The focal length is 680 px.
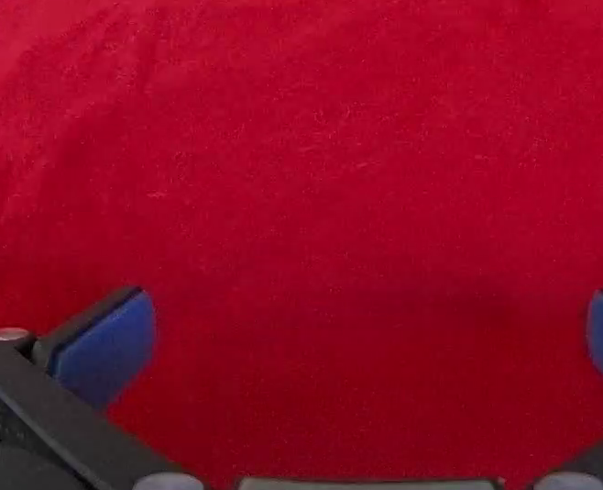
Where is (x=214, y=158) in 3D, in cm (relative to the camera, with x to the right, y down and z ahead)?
(-3.0, -2.9, 23.0)

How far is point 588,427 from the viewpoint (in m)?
0.152

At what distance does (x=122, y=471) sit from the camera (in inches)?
2.68

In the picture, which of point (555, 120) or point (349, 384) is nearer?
point (349, 384)

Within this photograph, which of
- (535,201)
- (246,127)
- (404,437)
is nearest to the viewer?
(404,437)

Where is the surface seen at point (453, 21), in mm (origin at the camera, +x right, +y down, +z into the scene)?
(58, -86, 249)

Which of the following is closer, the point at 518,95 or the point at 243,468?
the point at 243,468

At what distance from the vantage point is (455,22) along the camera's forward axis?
249 mm

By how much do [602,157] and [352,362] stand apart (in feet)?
0.332

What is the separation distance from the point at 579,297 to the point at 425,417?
5.3 cm

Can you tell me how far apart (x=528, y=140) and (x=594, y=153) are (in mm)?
22

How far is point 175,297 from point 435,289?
7.5cm

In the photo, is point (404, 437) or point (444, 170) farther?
point (444, 170)

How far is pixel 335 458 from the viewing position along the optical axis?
0.161m

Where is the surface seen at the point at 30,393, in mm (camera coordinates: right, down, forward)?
(-35, 20, 81)

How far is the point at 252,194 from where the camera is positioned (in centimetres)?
21.7

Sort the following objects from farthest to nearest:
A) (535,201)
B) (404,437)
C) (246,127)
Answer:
(246,127) → (535,201) → (404,437)

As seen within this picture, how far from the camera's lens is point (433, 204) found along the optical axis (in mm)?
201

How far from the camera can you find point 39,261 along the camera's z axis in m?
0.218

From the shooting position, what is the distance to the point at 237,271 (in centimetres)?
20.0

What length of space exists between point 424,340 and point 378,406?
0.022 meters

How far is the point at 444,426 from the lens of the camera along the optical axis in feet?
0.526

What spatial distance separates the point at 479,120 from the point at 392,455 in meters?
0.115
